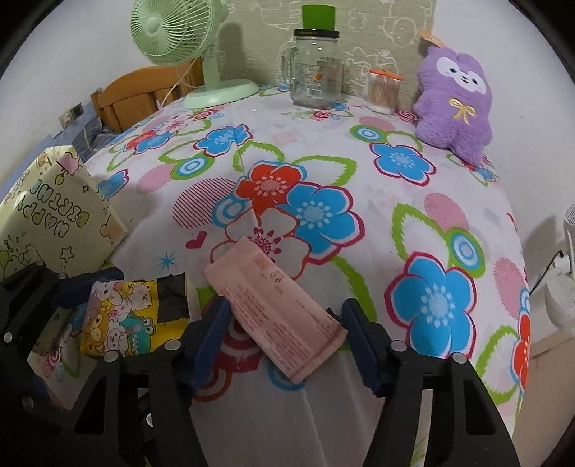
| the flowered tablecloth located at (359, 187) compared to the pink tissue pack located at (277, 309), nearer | The pink tissue pack. |
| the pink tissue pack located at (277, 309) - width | 3.8 cm. |
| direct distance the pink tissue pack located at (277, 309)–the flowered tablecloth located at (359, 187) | 13.1 cm. |
